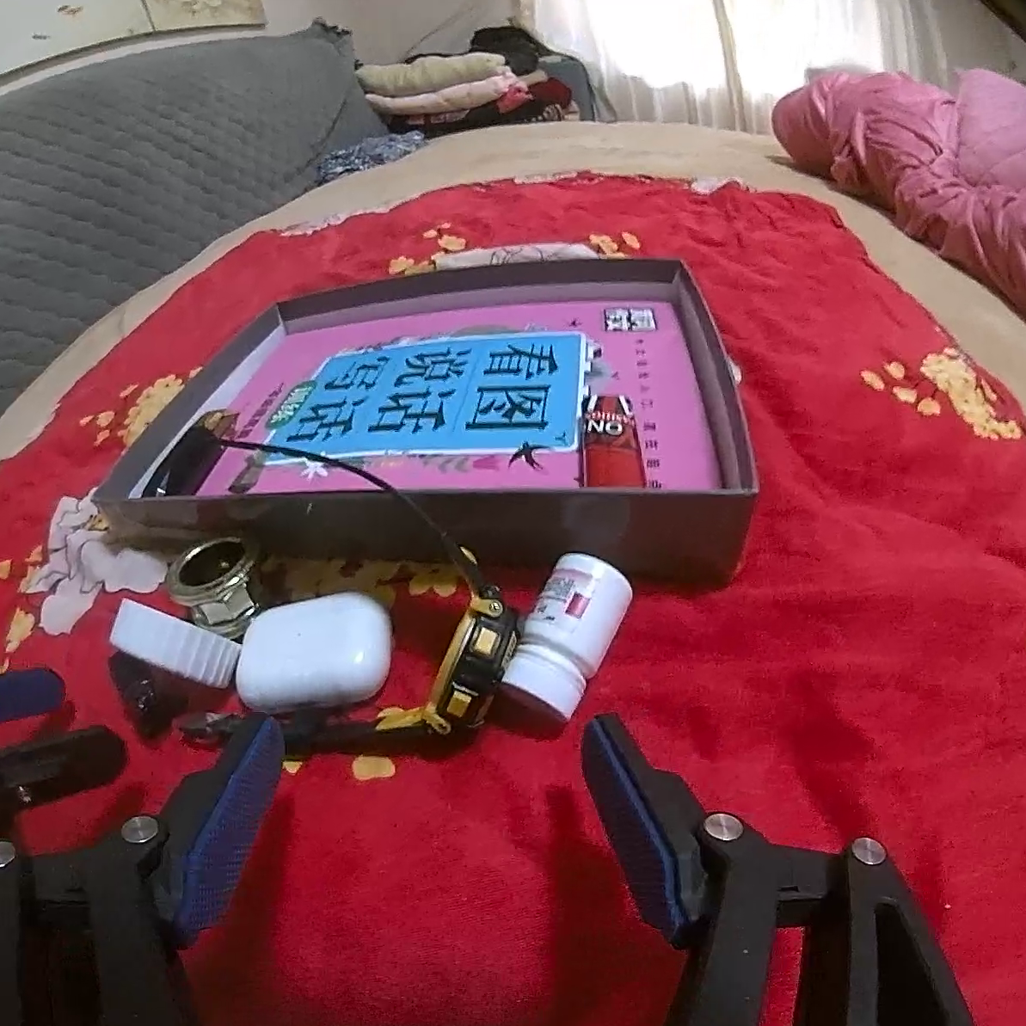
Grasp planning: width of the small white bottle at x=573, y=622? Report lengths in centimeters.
2.5 cm
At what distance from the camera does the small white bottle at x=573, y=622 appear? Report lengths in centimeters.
14.8 cm
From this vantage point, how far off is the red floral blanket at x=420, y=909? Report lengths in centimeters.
12.1 cm
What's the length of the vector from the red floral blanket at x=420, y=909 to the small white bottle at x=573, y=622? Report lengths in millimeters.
91 mm
